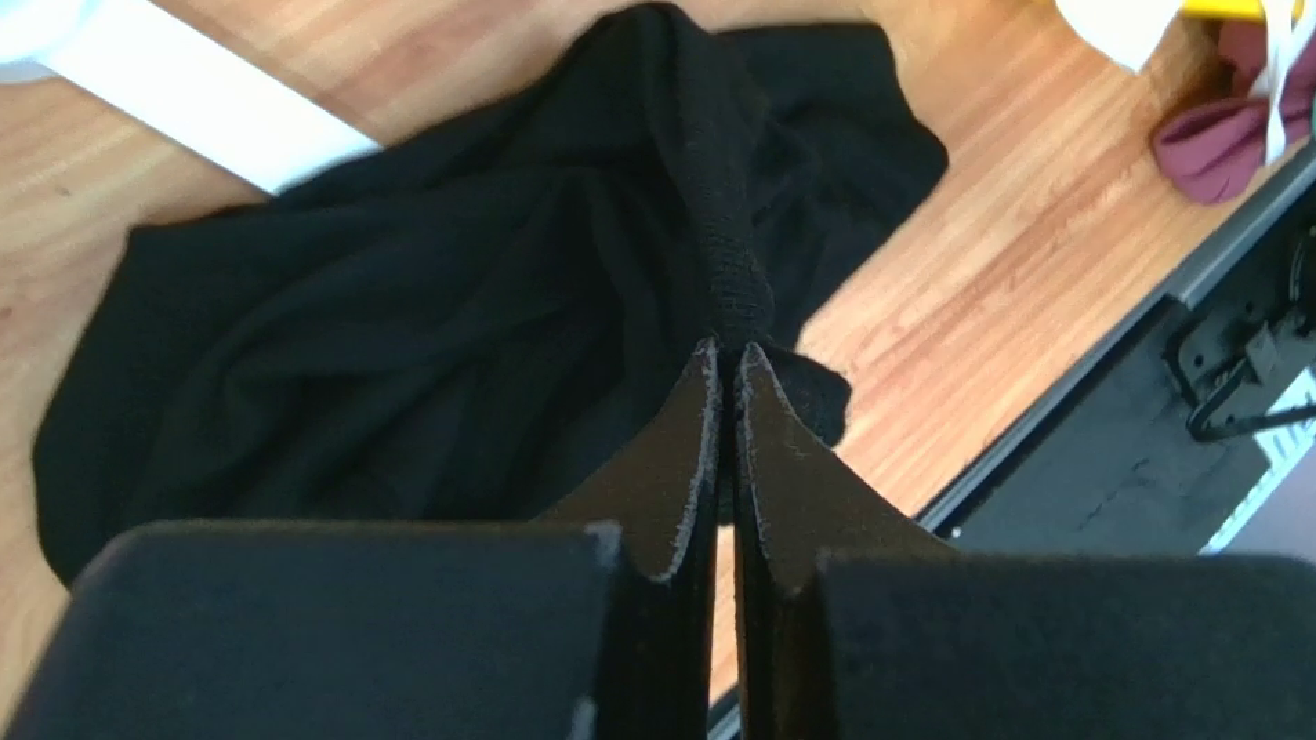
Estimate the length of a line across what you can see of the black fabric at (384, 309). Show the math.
True span ≈ 30.1 cm
Endpoints: (57, 389), (939, 174)
Apparent span = √((939 - 57)² + (389 - 174)²) = 908 px
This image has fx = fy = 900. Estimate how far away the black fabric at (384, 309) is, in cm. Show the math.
Distance from the camera = focal length · true span / apparent span = 900 · 30.1 / 908 = 29.8 cm
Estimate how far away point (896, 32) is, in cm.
35.7
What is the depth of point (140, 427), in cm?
25.9
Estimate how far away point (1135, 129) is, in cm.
41.0
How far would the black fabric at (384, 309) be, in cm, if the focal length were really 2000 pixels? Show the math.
Distance from the camera = focal length · true span / apparent span = 2000 · 30.1 / 908 = 66.3 cm
